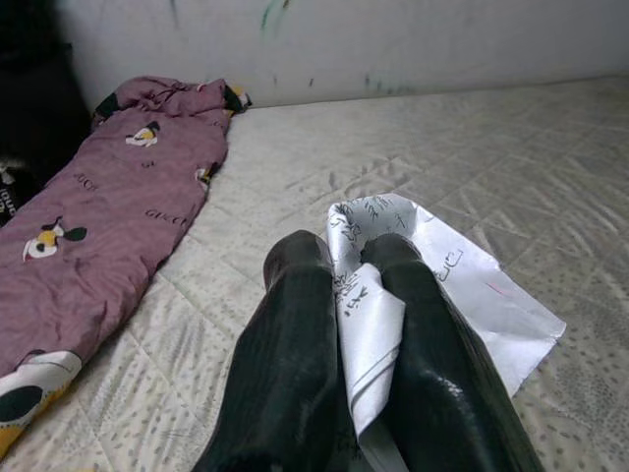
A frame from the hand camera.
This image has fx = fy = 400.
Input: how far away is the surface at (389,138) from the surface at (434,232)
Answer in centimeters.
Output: They're about 102.1 cm apart.
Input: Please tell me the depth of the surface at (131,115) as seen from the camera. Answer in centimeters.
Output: Somewhere near 126.7 cm.
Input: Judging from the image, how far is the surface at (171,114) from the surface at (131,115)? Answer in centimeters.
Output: I'd say 12.4 cm.
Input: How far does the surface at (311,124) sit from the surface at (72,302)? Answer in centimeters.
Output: 82.9 cm
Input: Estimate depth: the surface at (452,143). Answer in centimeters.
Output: It's 103.2 cm away.
